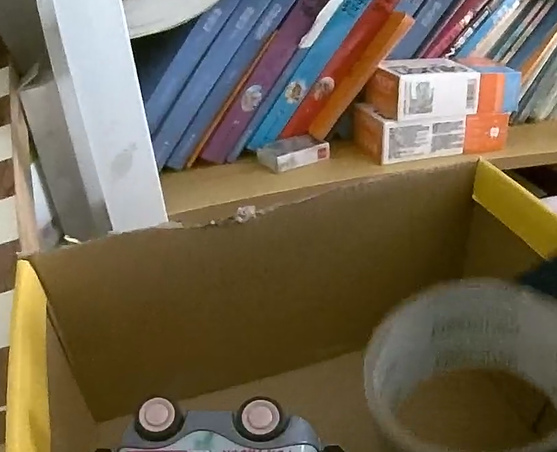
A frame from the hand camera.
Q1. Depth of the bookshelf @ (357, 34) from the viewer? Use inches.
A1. 16.6 in

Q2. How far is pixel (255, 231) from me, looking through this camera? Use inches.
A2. 9.0 in

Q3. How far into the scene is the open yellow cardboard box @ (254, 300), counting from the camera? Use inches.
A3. 9.8 in

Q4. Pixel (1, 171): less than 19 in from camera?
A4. Yep

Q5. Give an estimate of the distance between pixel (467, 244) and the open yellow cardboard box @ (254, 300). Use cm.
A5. 12.6 cm

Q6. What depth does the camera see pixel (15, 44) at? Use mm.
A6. 470 mm

